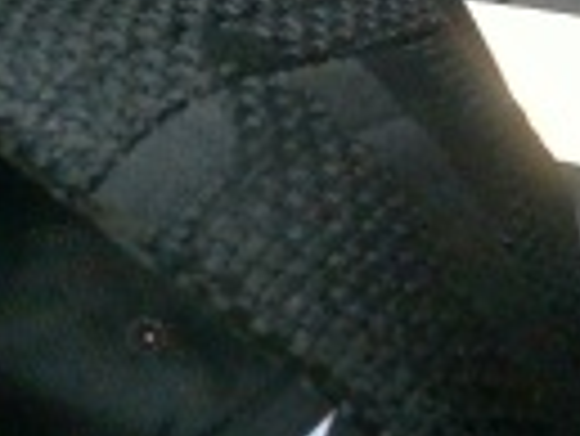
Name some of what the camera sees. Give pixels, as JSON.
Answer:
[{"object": "knit band", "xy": [393, 186]}]

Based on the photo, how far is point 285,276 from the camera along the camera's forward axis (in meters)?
0.062

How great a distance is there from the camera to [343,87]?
70 mm

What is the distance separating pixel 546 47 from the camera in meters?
0.540

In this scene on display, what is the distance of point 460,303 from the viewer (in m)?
0.067

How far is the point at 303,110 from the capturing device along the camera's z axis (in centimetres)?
6.7

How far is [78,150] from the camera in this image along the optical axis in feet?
0.206

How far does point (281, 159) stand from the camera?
65 millimetres

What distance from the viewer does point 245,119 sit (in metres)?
0.065
